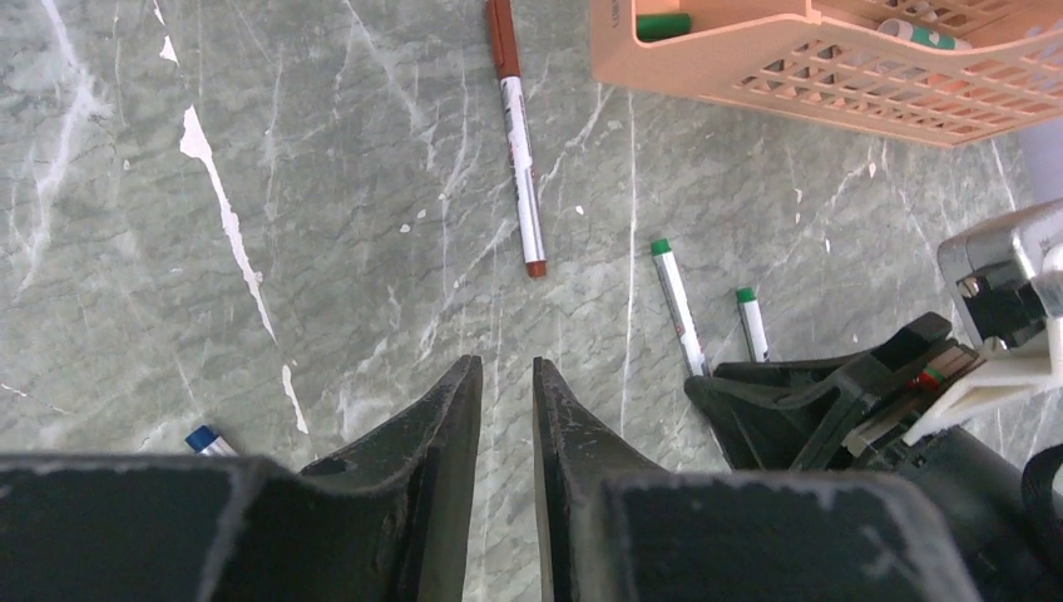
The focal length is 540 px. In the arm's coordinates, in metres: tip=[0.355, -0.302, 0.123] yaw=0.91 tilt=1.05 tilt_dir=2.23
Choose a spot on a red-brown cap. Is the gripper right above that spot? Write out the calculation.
Red-brown cap: pixel (503, 47)
Spot straight below the gripper: (423, 365)
Error right in the picture ≈ 0.031 m
Error up in the picture ≈ 0.157 m
Picture right, in the arm's axes = (cos(yaw), sin(yaw)) = (cos(0.91), sin(0.91)) = (0.614, 0.790)
Picture up, in the arm's axes = (-sin(yaw), cos(yaw)) = (-0.790, 0.614)
Move = error right · picture right + error up · picture up = 0.031 · (0.614, 0.790) + 0.157 · (-0.790, 0.614) = (-0.105, 0.121) m
Target = tip + move = (0.355, -0.302) + (-0.105, 0.121) = (0.250, -0.181) m
Length of the move = √((-0.105)² + 0.121²) = 0.160 m
Lined up (within 0.02 m)? 0.160 ≥ 0.02, so no
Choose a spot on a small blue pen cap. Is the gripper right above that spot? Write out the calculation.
Small blue pen cap: pixel (201, 438)
Spot straight below the gripper: (423, 365)
Error right in the picture ≈ -0.089 m
Error up in the picture ≈ -0.030 m
Picture right, in the arm's axes = (cos(yaw), sin(yaw)) = (cos(0.91), sin(0.91)) = (0.614, 0.790)
Picture up, in the arm's axes = (-sin(yaw), cos(yaw)) = (-0.790, 0.614)
Move = error right · picture right + error up · picture up = -0.089 · (0.614, 0.790) + (-0.030) · (-0.790, 0.614) = (-0.031, -0.089) m
Target = tip + move = (0.355, -0.302) + (-0.031, -0.089) = (0.324, -0.391) m
Length of the move = √((-0.031)² + (-0.089)²) = 0.094 m
Lined up (within 0.02 m)? 0.094 ≥ 0.02, so no
